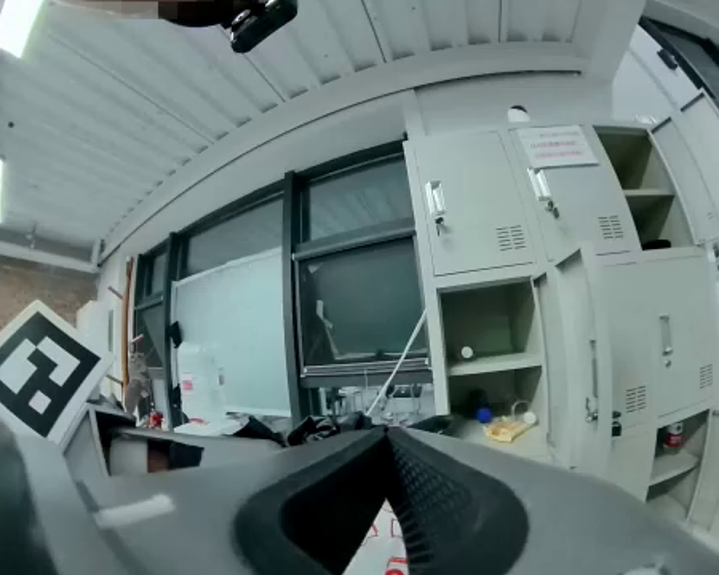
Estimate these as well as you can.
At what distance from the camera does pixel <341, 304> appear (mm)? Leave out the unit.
1622
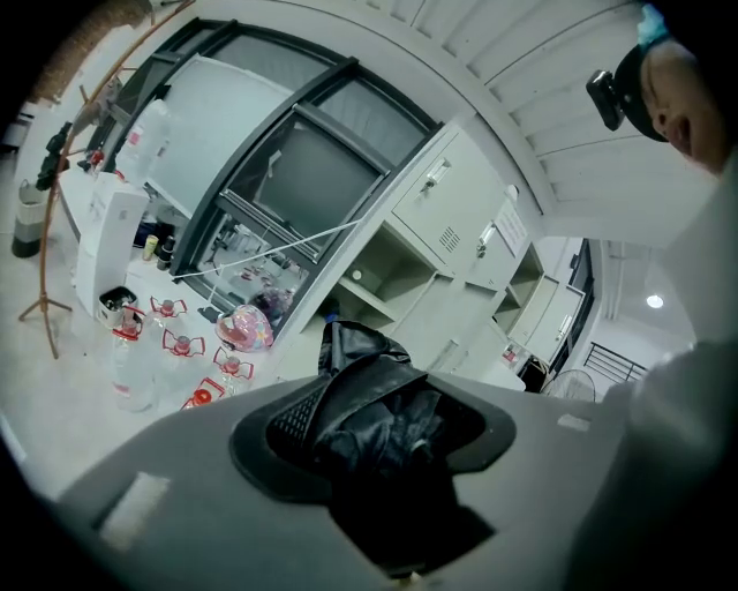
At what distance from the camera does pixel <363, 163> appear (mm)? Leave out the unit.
1042
